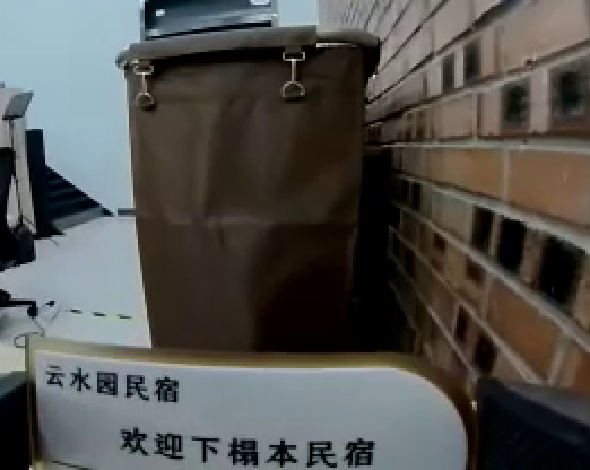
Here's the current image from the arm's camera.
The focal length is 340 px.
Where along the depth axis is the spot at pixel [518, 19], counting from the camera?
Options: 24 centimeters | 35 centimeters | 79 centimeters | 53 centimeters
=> 24 centimeters
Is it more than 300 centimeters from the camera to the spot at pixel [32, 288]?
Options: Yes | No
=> No
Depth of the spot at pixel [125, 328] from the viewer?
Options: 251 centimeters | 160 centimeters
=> 160 centimeters
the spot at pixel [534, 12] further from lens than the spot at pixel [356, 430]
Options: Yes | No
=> Yes
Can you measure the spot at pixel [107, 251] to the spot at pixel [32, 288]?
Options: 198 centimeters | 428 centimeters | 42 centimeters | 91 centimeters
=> 91 centimeters
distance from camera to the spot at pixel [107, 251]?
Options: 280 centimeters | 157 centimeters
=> 280 centimeters
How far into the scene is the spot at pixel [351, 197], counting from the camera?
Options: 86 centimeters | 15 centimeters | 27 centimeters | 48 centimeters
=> 48 centimeters
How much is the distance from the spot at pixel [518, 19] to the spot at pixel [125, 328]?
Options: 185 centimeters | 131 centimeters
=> 185 centimeters
